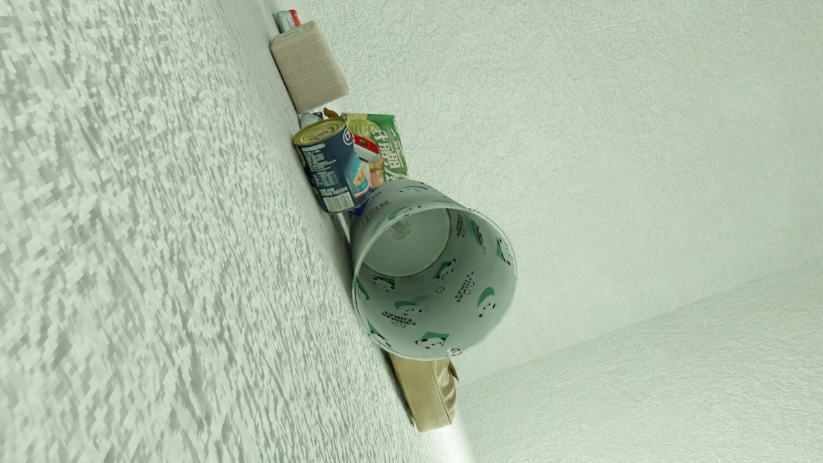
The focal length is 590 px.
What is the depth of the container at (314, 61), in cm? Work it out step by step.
Edges: (292, 29), (325, 104)
True size: about 13.0 cm
Apparent size = sqrt((325 - 292)^2 + (104 - 29)^2) = 82 px
Depth = focal length * true size / apparent size = 590 * 13.0 / 82 = 93.5 cm
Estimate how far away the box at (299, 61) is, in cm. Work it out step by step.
Edges: (282, 10), (320, 106)
True size: about 20.8 cm
Apparent size = sqrt((320 - 282)^2 + (106 - 10)^2) = 103 px
Depth = focal length * true size / apparent size = 590 * 20.8 / 103 = 119.1 cm
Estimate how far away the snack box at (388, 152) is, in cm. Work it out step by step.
Edges: (354, 113), (377, 187)
True size: about 14.8 cm
Apparent size = sqrt((377 - 354)^2 + (187 - 113)^2) = 77 px
Depth = focal length * true size / apparent size = 590 * 14.8 / 77 = 113.4 cm
